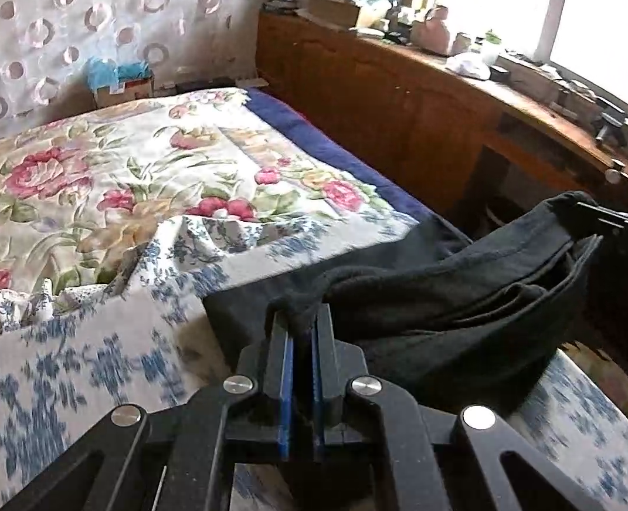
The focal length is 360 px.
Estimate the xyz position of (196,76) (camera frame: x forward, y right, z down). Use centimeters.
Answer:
(170.6, -63.1, -95.1)

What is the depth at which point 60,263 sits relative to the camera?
1.760ft

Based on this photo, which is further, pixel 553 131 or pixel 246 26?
pixel 246 26

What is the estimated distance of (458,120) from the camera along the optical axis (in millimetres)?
1198

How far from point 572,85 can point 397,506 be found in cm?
161.4

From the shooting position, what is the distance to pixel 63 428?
0.169 m

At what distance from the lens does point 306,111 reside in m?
1.746

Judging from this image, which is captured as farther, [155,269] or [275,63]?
[275,63]

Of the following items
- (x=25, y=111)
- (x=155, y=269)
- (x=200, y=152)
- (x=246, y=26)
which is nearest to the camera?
(x=155, y=269)

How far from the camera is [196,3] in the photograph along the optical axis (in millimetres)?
1436

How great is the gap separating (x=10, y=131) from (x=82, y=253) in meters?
1.337

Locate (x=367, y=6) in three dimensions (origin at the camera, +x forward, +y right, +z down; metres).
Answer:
(1.333, 0.249, -1.099)

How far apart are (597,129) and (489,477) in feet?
4.971

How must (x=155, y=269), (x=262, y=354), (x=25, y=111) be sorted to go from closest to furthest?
(x=262, y=354) → (x=155, y=269) → (x=25, y=111)

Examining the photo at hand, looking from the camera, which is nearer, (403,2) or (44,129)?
(44,129)

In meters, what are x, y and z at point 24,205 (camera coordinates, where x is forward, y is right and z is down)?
(0.625, -0.656, -0.100)

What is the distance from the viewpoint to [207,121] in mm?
1030

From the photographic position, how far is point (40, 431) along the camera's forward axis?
0.162 meters

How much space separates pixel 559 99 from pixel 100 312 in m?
1.570

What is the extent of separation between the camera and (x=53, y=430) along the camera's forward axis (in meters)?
0.166

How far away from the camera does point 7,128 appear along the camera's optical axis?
1.184 meters

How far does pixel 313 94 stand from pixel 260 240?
1.275 m

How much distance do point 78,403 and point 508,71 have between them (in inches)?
66.30
